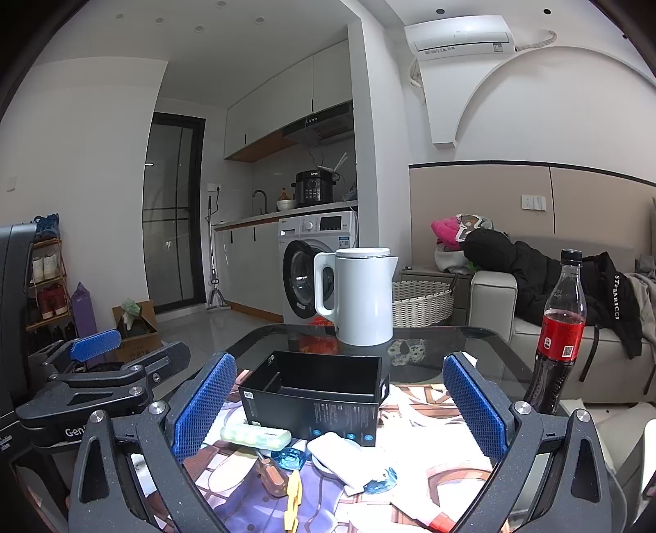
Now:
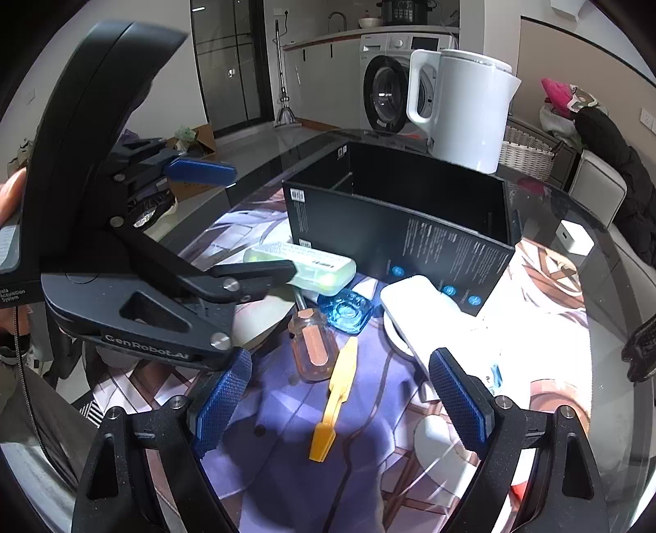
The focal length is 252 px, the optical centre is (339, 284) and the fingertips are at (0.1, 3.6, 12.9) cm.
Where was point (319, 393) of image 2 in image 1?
[283, 502]
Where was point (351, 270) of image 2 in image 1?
[288, 436]
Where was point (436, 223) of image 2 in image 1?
[329, 402]
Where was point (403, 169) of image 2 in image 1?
[312, 366]
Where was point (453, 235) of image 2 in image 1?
[340, 406]
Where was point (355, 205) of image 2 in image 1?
[284, 399]
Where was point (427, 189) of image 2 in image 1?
[329, 375]
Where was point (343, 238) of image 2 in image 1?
[280, 418]
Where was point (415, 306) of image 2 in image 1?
[329, 450]
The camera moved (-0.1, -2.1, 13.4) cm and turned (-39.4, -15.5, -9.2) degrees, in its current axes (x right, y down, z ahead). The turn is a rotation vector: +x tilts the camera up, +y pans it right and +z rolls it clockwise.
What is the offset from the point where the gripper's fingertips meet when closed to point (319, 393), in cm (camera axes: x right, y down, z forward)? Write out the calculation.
In image 1: (283, 502)
Lens distortion: too large to triangulate
Depth ≈ 14.9 cm
Right of the camera ≈ -1.3 cm
Down from the camera ≈ 6.9 cm
Offset = (right, down, depth) - fingertips = (-1.3, 6.9, 14.9) - (0.1, 3.6, 12.9) = (-1.4, 3.3, 2.0) cm
Between the fingers? no
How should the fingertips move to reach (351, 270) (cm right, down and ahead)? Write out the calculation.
In image 1: (288, 436)
Lens distortion: too large to triangulate
Depth ≈ 18.9 cm
Right of the camera = (x - centre x) · depth / focal length = (351 - 339) · 18.9 / 252 = 0.9 cm
Down from the camera = (y - centre y) · depth / focal length = (270 - 284) · 18.9 / 252 = -1.0 cm
Offset = (right, down, depth) - fingertips = (0.9, -1.0, 18.9) - (0.1, 3.6, 12.9) = (0.8, -4.6, 6.0) cm
Between the fingers? no
